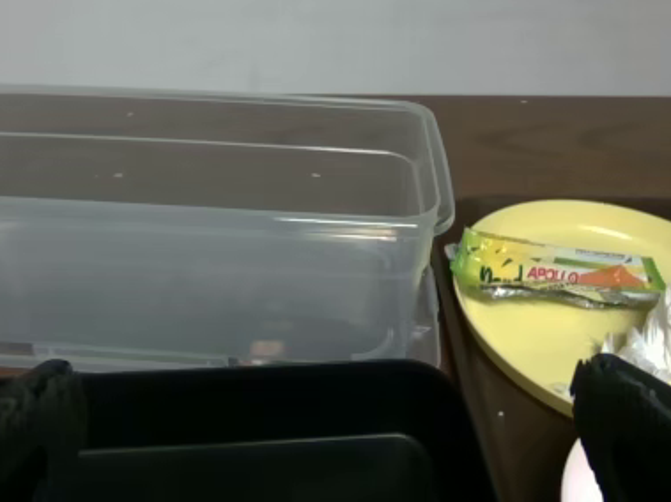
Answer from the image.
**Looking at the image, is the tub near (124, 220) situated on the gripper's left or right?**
left

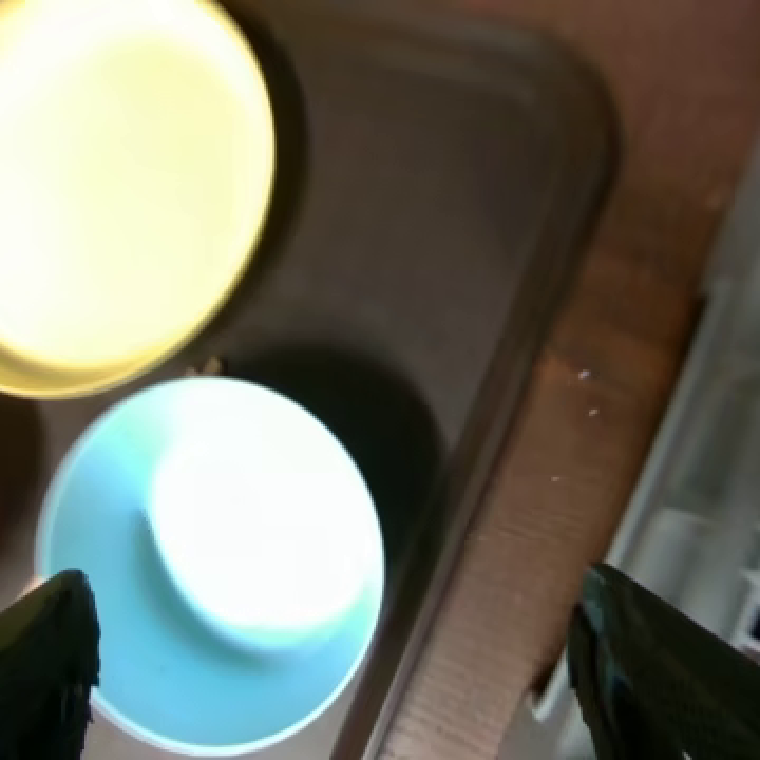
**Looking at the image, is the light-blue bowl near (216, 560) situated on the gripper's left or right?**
left

